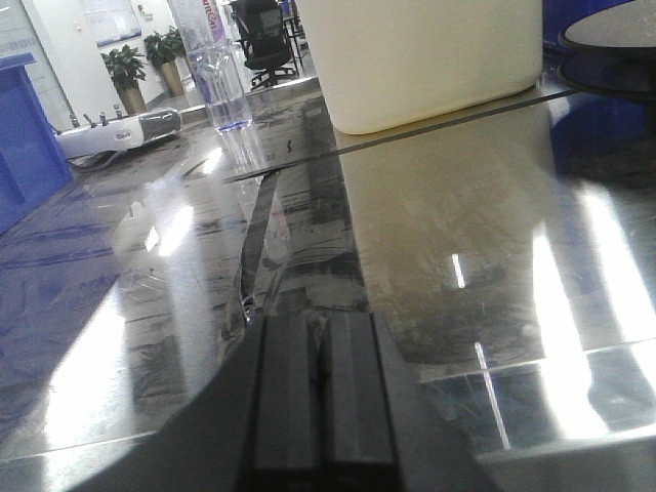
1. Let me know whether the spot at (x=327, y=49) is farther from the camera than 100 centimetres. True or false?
False
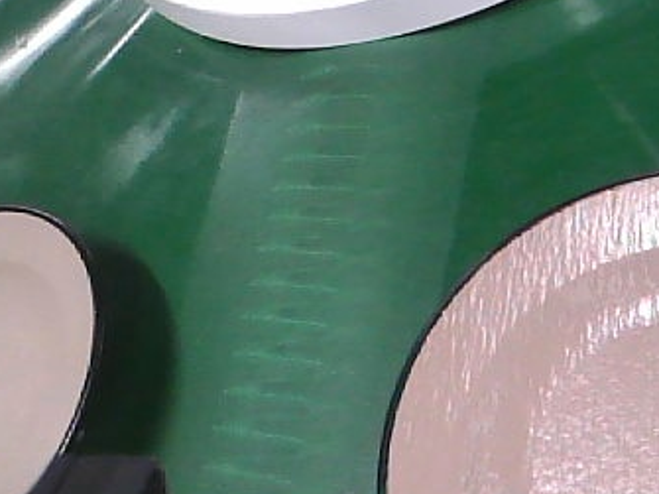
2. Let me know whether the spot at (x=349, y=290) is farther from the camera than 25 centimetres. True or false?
True
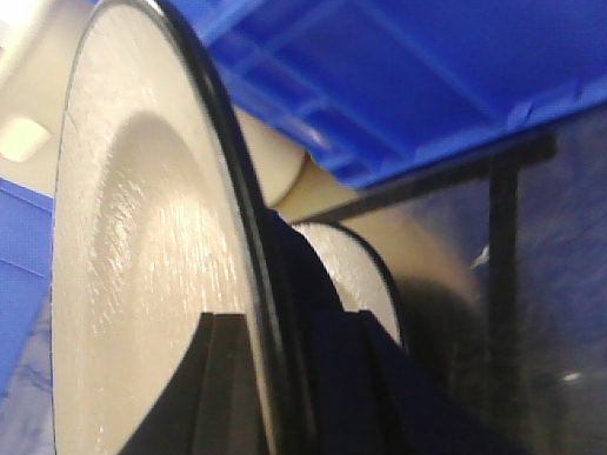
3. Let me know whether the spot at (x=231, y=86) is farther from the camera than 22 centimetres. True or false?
True
